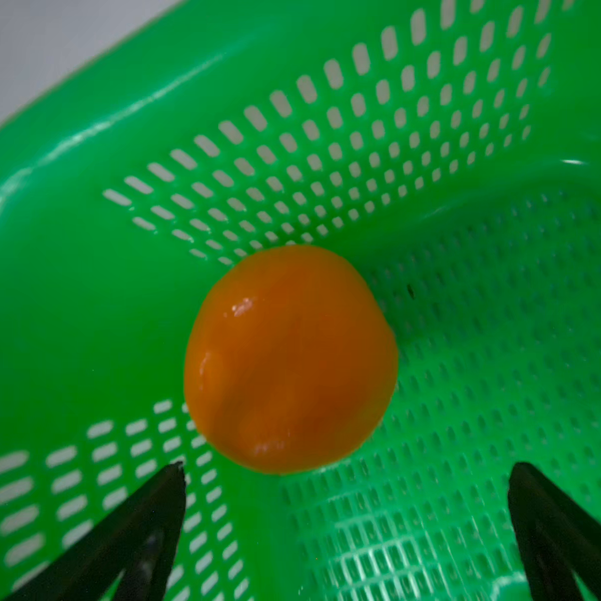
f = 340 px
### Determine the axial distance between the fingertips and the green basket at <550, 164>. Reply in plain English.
86 millimeters in the pointing direction.

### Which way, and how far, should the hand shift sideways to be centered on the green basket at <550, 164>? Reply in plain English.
About 85 millimeters to the right, I think.

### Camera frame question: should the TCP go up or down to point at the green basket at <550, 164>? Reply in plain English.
Up, as the camera sees it.

